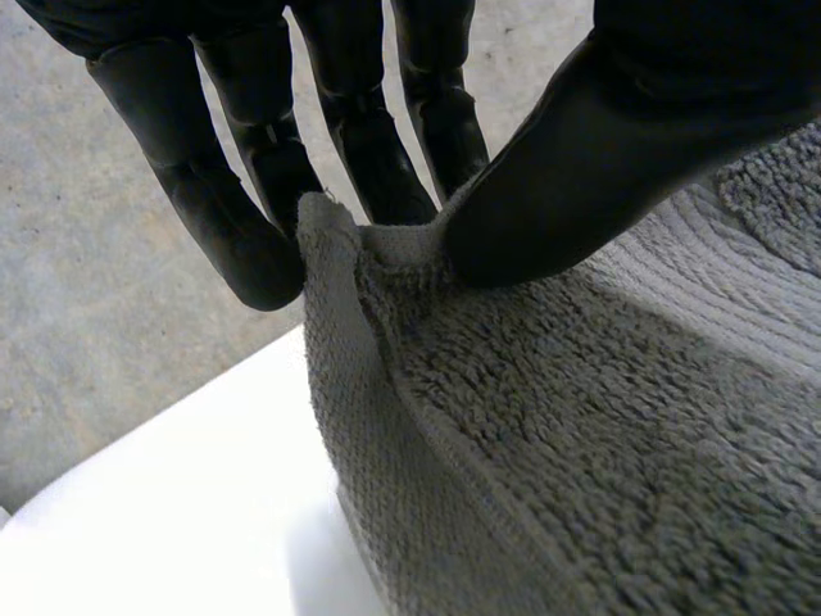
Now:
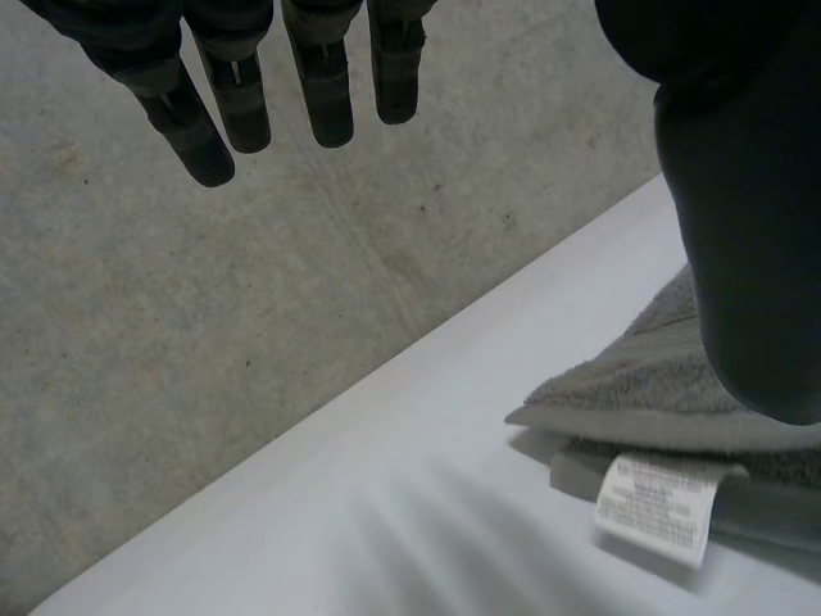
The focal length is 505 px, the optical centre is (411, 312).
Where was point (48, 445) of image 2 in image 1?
[43, 307]
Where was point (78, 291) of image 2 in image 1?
[74, 117]
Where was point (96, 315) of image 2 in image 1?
[98, 150]
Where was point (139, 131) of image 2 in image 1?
out of view
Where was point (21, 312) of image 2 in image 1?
out of view
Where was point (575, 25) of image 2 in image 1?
out of view
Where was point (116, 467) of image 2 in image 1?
[126, 339]
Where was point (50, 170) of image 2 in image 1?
out of view
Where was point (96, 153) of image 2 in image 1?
out of view
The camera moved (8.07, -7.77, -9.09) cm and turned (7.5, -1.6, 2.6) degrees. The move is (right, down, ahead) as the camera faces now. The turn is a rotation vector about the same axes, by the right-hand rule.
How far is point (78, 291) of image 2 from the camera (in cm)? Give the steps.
In image 1: (74, 117)
Lens distortion: small
Corrected for the turn = (74, 117) rotated by (-7.5, 1.6, -2.6) degrees = (100, 206)
Parallax in y = 206 - 291 = -85 px
Pixels from centre = 206 - 312 = -106 px
Depth = (focal length * move down - pixels from centre * move ahead) / parallax = (505 * (-7.77) - (-106) * (-9.09)) / (-85) = (-3923.85 - 963.54) / (-85) = -4887.39 / (-85) = 57.5 cm
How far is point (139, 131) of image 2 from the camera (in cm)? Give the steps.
In image 1: out of view, so can't triangulate
Estimated depth: about 58.4 cm
